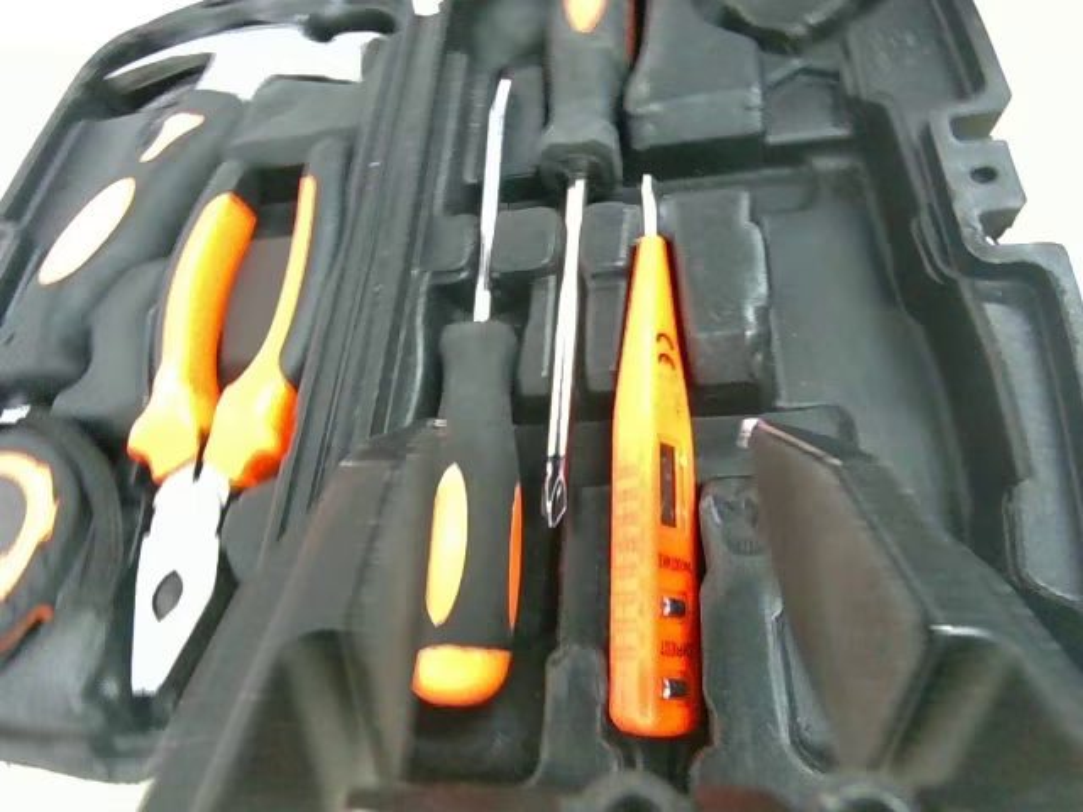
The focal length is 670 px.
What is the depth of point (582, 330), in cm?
15.3
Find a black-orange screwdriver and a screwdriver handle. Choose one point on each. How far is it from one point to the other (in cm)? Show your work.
Black-orange screwdriver: pixel (652, 582), depth ≈ 11.6 cm
Screwdriver handle: pixel (476, 554), depth ≈ 13.1 cm
Difference across the image ≈ 3.2 cm
Depth difference = 13.1 − 11.6 = 1.5 cm
Total distance = √(difference across the image² + depth difference²) = √(3.2² + 1.5²) = 3.5 cm
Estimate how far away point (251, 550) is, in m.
0.142
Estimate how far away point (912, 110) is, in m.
0.152
